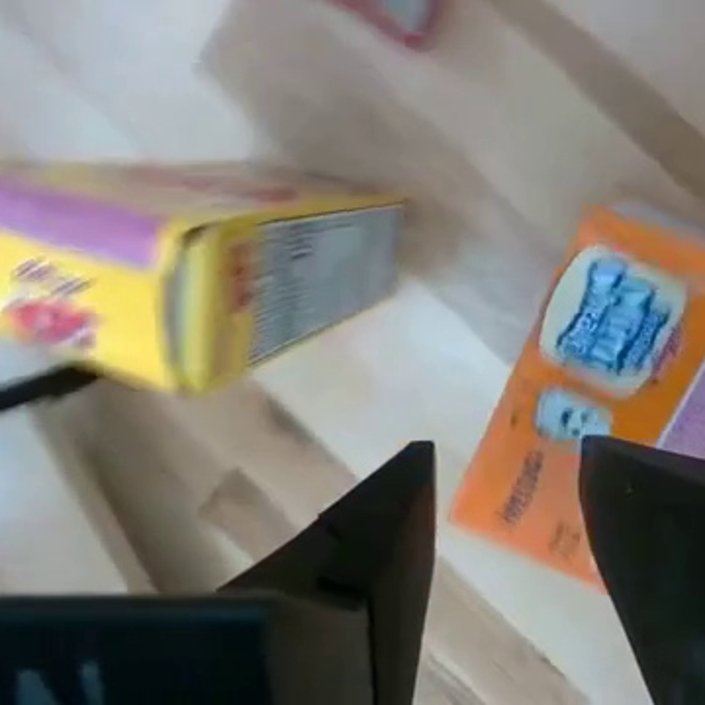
The gripper is lined up with the yellow carton at <163, 271> once it moves 7.0 cm to the left and 2.7 cm up.
The remaining forward travel before the fingers are even with the yellow carton at <163, 271> is 3.6 cm.
